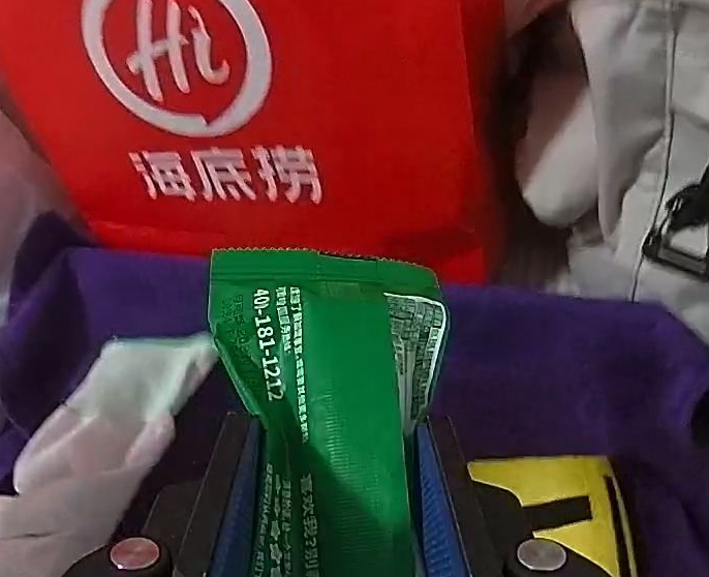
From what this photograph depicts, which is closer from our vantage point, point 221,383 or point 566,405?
point 566,405

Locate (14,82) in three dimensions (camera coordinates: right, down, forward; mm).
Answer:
(-166, -100, 269)

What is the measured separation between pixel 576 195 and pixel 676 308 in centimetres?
6.5

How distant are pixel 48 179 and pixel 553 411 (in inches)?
12.24

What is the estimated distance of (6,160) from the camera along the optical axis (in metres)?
0.329

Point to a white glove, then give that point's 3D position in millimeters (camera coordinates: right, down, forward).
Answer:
(75, 448), at (-116, 67, 242)

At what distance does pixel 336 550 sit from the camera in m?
0.097

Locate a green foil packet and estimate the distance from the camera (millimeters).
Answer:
(340, 500), 103 millimeters

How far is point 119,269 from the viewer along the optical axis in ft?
1.102

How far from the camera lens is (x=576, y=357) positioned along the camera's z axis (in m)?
0.258

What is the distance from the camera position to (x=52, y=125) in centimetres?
28.6

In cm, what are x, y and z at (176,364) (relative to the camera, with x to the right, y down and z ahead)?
(-8.7, 3.8, 30.3)

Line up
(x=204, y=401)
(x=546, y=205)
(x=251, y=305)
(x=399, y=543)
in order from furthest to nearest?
1. (x=204, y=401)
2. (x=546, y=205)
3. (x=251, y=305)
4. (x=399, y=543)

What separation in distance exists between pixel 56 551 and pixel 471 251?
215mm

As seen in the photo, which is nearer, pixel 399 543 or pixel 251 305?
pixel 399 543

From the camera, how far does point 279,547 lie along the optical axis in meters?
0.098

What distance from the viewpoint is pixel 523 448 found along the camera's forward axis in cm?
25.0

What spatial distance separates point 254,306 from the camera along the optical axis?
13.0cm

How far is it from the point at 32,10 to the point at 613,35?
0.237 meters

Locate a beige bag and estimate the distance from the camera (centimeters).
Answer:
[667,125], 21.9 centimeters
